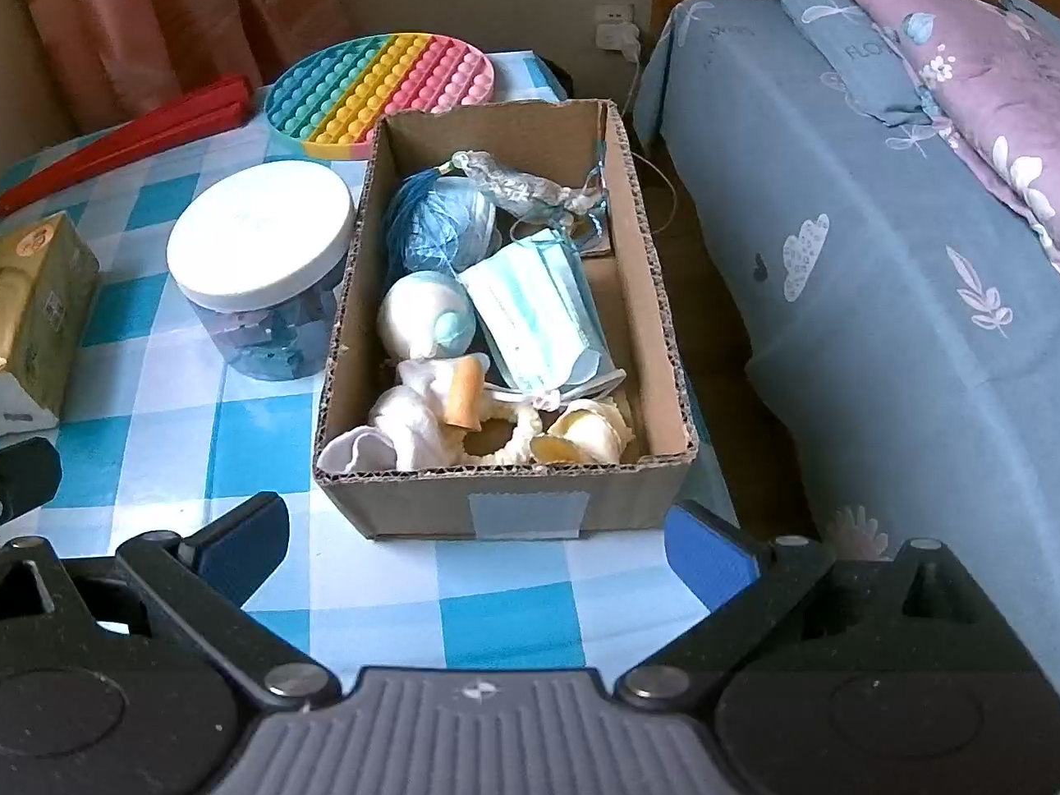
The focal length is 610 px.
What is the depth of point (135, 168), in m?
0.457
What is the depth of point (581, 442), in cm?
24.1
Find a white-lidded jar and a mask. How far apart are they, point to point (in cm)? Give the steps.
White-lidded jar: at (255, 251), depth: about 27.5 cm
Mask: at (530, 292), depth: about 28.5 cm
Gap in the image plane: about 13.1 cm
Depth gap = 28.5 - 27.5 = 1.0 cm
Total distance = sqrt(gap in the image plane^2 + depth gap^2) = sqrt(13.1^2 + 1.0^2) = 13.1 cm
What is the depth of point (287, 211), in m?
0.289
